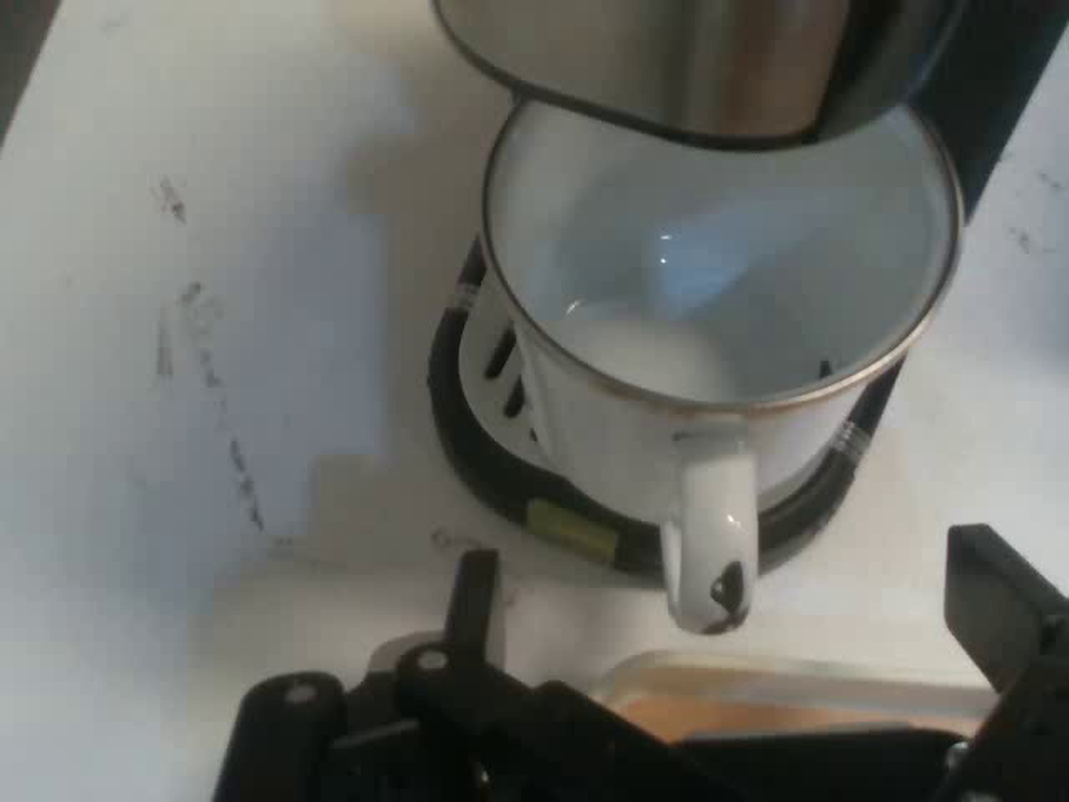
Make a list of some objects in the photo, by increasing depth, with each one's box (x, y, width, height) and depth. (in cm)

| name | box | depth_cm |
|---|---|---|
| black silver coffee machine | [429, 0, 640, 581] | 12.3 |
| white enamel mug | [483, 104, 479, 529] | 26.6 |

